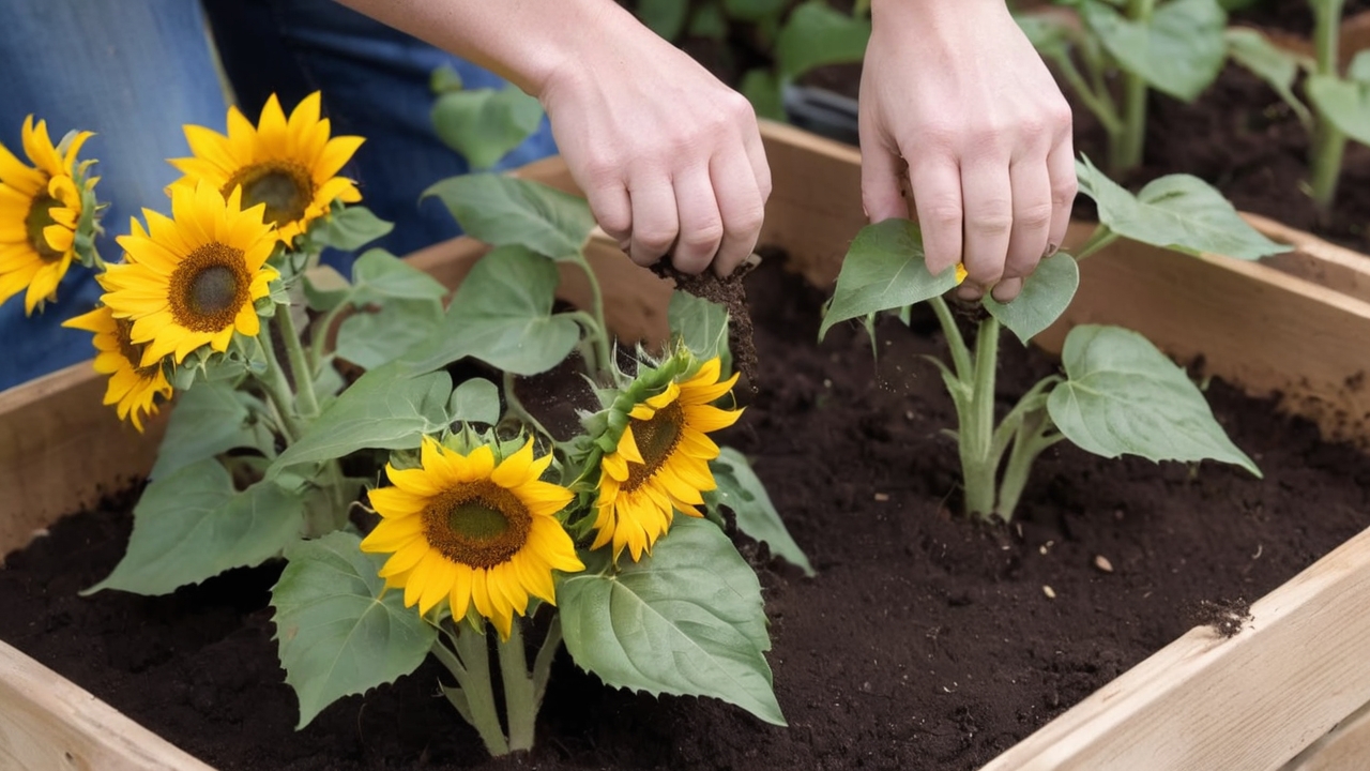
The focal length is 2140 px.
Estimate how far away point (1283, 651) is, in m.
0.979
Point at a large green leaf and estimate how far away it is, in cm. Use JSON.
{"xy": [675, 621], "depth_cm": 90.8}
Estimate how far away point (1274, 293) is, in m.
1.182
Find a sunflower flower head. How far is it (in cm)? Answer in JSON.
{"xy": [471, 532], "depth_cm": 87.3}
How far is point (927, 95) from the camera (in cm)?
95.4
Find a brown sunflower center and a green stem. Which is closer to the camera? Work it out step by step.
Brown sunflower center: pixel (477, 525), depth ≈ 87.3 cm
Green stem: pixel (982, 424), depth ≈ 109.1 cm
Depths: 87.3 < 109.1
Closer: brown sunflower center
